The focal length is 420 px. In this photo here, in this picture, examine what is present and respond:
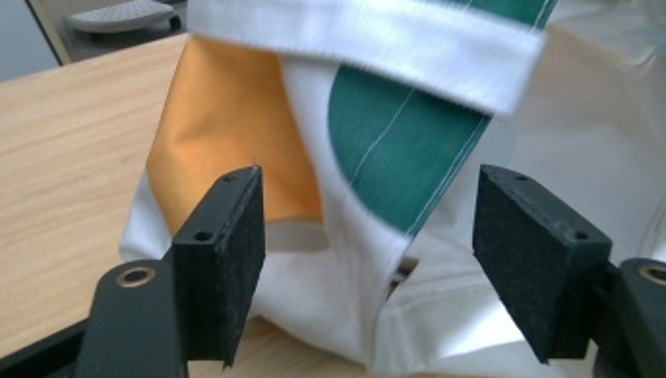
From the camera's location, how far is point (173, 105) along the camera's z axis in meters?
0.18

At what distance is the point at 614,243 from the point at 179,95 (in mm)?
276

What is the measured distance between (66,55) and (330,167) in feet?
4.92

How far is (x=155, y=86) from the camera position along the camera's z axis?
0.43m

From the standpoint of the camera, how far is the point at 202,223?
76 millimetres

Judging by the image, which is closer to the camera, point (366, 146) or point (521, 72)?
point (521, 72)

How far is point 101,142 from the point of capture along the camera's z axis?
1.214 ft

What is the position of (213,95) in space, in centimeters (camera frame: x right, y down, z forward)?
(-5.4, -4.2, 18.7)

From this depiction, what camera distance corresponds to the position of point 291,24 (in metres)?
0.14

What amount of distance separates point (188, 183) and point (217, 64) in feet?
0.18

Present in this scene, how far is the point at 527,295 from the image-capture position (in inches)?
3.23

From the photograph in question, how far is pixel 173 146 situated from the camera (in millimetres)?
178

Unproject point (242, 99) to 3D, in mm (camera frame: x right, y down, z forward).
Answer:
(-42, -41, 192)

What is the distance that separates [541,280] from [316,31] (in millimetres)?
96

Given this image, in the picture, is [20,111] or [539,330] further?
[20,111]

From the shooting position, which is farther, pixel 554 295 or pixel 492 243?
pixel 492 243

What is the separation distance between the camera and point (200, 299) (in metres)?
0.07
